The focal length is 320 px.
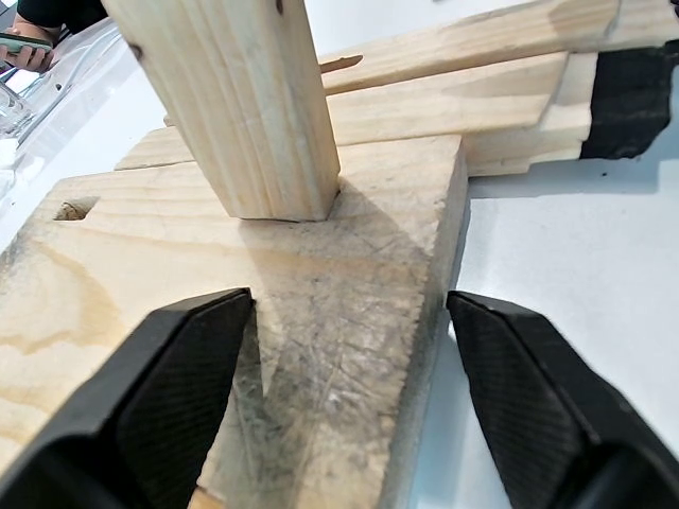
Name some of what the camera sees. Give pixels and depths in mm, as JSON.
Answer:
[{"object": "seat board", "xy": [127, 276], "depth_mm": 133}, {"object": "tilted leg", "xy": [243, 105], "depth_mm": 87}]

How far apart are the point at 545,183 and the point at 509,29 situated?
70 millimetres

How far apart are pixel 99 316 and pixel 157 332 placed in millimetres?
87

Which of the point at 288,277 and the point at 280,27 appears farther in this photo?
the point at 288,277

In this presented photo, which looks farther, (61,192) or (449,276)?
(61,192)

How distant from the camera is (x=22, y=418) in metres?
0.115

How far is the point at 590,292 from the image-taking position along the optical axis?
9.8 centimetres

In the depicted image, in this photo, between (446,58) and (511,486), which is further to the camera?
(446,58)

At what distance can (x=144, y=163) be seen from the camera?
7.38 inches

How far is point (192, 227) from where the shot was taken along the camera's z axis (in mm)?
133

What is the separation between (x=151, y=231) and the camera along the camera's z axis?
0.143m

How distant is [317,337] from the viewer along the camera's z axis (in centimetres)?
8.7

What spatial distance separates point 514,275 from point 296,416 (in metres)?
0.084

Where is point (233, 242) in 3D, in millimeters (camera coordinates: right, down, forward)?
(-42, -12, 119)

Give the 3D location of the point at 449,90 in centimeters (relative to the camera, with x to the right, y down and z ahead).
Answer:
(4.0, -7.2, 12.5)

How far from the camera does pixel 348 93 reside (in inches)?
5.98

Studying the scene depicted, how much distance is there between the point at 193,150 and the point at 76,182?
0.548 ft

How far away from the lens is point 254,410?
0.084 meters
